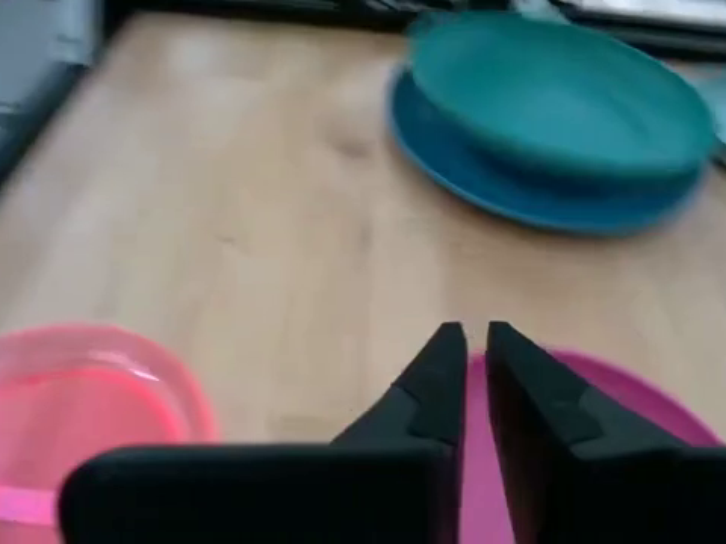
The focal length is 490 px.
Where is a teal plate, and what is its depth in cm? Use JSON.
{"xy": [561, 98], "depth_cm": 43.4}
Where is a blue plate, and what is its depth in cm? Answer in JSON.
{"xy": [581, 212], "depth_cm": 33.1}
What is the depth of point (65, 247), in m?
0.28
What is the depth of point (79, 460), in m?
0.21
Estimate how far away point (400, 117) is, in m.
0.37
